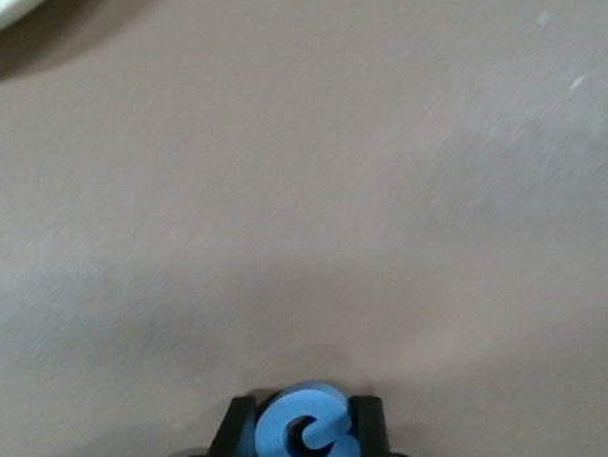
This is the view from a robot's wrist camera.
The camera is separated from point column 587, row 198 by 5.8 inches.
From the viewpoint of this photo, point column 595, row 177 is 5.8 inches away.
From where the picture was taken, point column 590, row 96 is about 5.8 inches away.
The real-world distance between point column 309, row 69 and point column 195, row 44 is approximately 1.5 inches.
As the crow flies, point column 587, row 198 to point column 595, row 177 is 0.3 inches.
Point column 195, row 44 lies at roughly 6.5 inches from the camera.
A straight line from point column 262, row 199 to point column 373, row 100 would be 1.8 inches long.
